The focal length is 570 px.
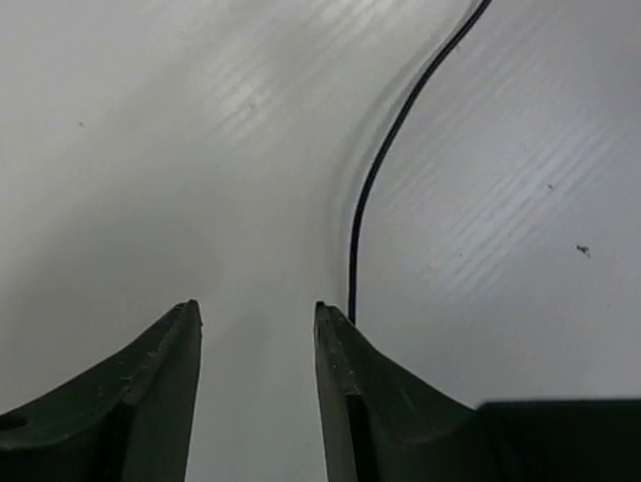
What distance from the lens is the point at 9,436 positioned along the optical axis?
0.206ft

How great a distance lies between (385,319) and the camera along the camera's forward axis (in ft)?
0.695

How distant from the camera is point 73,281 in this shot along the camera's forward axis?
18.7 centimetres

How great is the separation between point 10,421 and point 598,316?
218 mm

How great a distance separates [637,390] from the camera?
23.6cm

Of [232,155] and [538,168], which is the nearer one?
[232,155]

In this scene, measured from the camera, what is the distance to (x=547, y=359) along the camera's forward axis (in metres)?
0.228

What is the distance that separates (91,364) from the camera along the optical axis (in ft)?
0.629

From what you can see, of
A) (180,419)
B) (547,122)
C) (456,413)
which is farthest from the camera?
(547,122)

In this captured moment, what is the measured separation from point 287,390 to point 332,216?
6.6 cm

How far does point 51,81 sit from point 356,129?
0.103 meters

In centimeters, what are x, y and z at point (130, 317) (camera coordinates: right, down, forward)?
(-6.6, 2.7, 19.3)

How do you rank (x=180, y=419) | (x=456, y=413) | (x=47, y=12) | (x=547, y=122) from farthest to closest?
(x=547, y=122), (x=47, y=12), (x=180, y=419), (x=456, y=413)

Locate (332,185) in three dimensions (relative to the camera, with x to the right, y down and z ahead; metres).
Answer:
(0.004, -0.019, 0.201)

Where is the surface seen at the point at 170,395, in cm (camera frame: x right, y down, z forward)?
(-2.9, 3.0, 10.8)

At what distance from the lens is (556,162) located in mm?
218

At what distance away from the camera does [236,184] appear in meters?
0.194

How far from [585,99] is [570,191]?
0.113 ft

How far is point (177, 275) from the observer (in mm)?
194

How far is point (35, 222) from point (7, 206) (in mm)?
10

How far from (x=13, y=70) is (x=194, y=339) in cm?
11.0

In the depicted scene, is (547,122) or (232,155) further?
(547,122)

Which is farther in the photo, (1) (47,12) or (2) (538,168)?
(2) (538,168)
